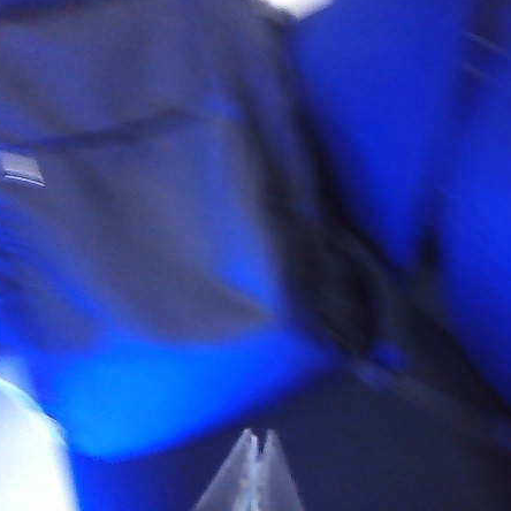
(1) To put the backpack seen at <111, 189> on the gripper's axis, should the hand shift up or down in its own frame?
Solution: down
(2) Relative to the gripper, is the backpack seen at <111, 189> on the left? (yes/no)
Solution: yes
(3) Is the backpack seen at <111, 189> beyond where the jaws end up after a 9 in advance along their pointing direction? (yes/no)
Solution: yes
